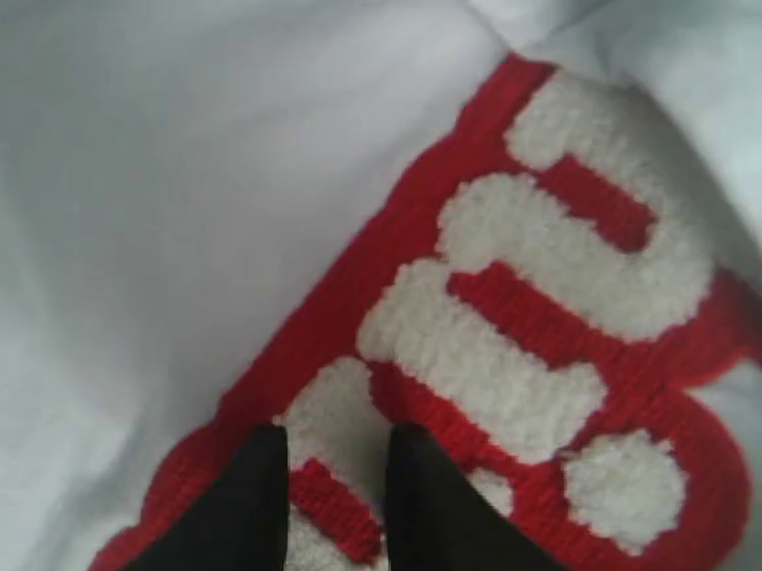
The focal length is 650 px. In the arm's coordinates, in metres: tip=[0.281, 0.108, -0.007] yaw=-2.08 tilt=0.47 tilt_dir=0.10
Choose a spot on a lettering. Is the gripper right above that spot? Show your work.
Lettering: at (497, 370)
Going straight down, the gripper lands at: (333, 465)
Offset right in the image ≈ 0.029 m
Offset up in the image ≈ 0.018 m
Image right, in the arm's axes = (cos(yaw), sin(yaw)) = (cos(-2.08), sin(-2.08)) = (-0.487, -0.873)
Image up, in the arm's axes = (-sin(yaw), cos(yaw)) = (0.873, -0.487)
Move = offset right × image right + offset up × image up = 0.029 × (-0.487, -0.873) + 0.018 × (0.873, -0.487) = (0.002, -0.034) m
Target = tip + move = (0.281, 0.108) + (0.002, -0.034) = (0.283, 0.074) m
Length of the move = √(0.002² + (-0.034)²) = 0.034 m
Lined up (within 0.02 m)? 0.034 ≥ 0.02, so no
